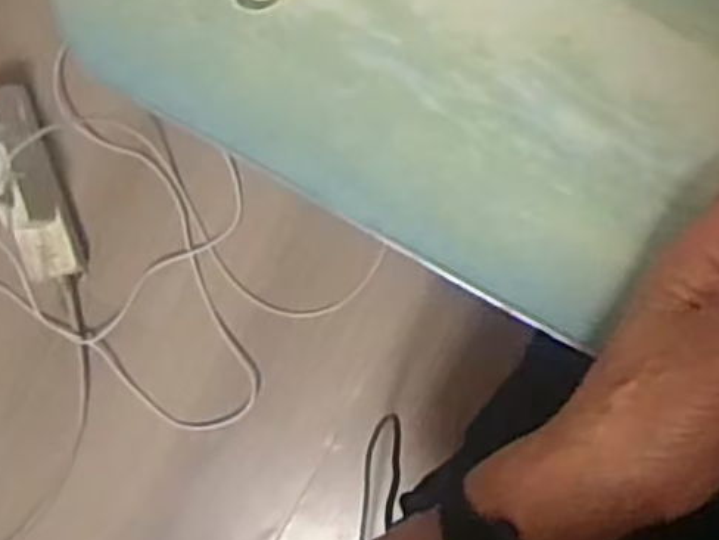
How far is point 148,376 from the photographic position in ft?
2.992

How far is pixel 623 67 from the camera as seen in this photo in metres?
0.371

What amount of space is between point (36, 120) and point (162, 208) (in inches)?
5.74

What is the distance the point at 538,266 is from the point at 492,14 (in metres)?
0.099

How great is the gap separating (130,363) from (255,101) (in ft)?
1.909

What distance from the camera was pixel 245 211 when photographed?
2.951ft

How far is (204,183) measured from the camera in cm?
90.3

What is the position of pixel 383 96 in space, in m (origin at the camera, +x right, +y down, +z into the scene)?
(0.009, -0.067, 0.378)

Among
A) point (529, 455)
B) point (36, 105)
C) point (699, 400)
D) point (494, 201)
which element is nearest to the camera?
point (699, 400)

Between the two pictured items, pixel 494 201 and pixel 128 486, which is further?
pixel 128 486

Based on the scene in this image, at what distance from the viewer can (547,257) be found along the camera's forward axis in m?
0.377

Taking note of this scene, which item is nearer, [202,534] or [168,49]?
[168,49]

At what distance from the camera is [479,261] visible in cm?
38.2

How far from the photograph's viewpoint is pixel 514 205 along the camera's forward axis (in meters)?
0.378

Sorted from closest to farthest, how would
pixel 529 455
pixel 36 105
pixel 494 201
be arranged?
pixel 529 455
pixel 494 201
pixel 36 105

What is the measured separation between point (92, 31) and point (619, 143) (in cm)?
21.4

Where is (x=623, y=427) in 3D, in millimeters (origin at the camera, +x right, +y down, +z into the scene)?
(88, 53, 317)

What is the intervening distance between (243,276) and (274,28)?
53.6cm

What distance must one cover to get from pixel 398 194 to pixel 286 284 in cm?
53.0

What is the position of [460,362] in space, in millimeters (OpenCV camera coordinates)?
(94, 87, 884)

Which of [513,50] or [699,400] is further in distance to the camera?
[513,50]

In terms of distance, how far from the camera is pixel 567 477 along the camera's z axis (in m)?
0.331

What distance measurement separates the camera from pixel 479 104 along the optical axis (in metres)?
0.375
